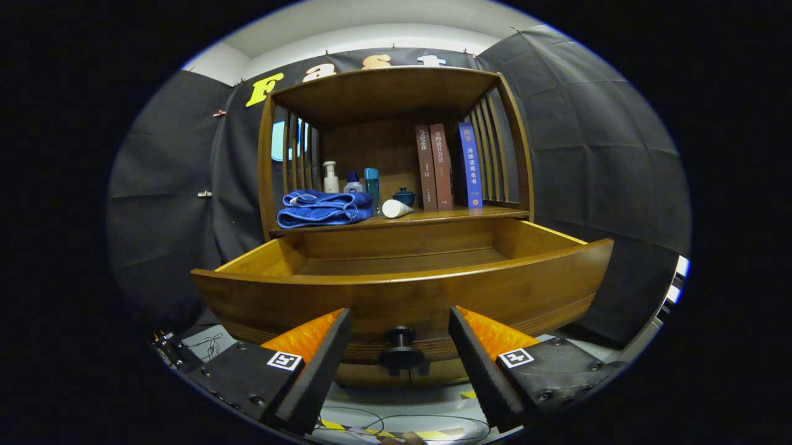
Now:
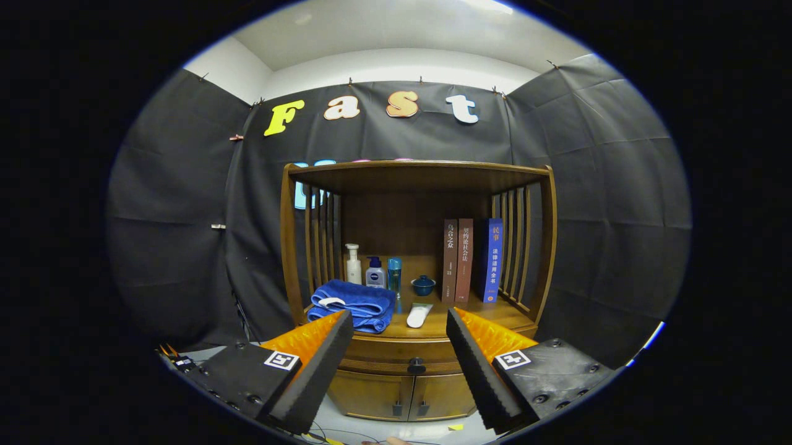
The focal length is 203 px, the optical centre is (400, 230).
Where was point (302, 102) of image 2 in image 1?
[281, 75]
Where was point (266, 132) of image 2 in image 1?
[248, 103]
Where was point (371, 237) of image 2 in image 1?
[349, 162]
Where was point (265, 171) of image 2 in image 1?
[247, 135]
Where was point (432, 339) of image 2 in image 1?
[412, 222]
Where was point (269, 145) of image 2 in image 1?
[251, 114]
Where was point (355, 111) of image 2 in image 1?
[331, 74]
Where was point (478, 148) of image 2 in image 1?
hidden
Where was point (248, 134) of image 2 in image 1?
[230, 108]
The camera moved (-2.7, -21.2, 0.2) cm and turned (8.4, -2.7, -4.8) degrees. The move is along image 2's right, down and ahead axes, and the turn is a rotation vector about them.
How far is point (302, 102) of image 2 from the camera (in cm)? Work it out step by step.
Match in image 1: (281, 75)
Lens distortion: too large to triangulate
Depth ≈ 106.0 cm
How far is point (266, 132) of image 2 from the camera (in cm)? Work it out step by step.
Match in image 1: (248, 103)
Lens distortion: too large to triangulate
Depth ≈ 103.4 cm
